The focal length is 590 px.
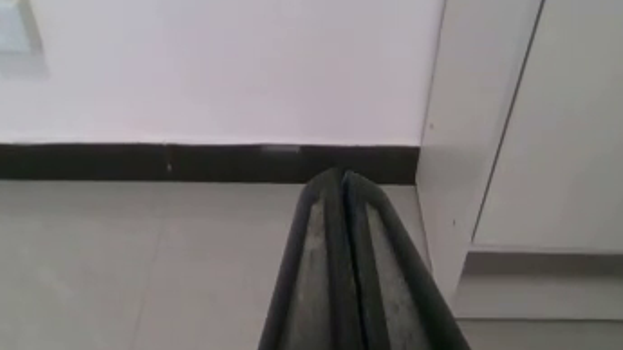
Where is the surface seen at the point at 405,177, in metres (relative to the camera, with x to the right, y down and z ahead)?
(0.149, 0.006, 0.960)

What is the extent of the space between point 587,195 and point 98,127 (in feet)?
2.21

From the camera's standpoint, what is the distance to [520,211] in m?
0.64

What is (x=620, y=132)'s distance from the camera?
0.58 meters

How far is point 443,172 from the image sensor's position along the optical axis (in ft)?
2.57

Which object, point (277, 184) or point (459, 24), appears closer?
point (459, 24)

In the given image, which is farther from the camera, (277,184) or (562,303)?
(277,184)

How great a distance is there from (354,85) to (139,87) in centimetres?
30.9

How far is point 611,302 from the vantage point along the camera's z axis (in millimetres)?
787

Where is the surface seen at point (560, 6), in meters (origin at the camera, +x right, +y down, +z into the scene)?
(0.203, -0.137, 0.497)

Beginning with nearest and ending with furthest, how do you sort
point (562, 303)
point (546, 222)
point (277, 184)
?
point (546, 222)
point (562, 303)
point (277, 184)

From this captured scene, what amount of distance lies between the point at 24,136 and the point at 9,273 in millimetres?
217

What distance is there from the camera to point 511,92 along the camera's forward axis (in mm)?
549

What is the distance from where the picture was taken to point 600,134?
22.78 inches

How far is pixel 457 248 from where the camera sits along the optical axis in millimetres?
709

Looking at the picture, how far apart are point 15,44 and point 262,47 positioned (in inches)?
12.86

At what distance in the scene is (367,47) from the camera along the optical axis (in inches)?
32.57

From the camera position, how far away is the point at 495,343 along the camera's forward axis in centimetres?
75.5

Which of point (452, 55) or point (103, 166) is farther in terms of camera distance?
point (103, 166)

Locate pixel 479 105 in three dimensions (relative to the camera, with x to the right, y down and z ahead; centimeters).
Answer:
(17.4, -7.1, 62.7)

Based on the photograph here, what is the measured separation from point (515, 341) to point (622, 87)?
36.4cm

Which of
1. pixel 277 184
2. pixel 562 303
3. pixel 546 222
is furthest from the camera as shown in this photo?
pixel 277 184

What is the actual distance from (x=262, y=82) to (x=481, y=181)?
0.37 m
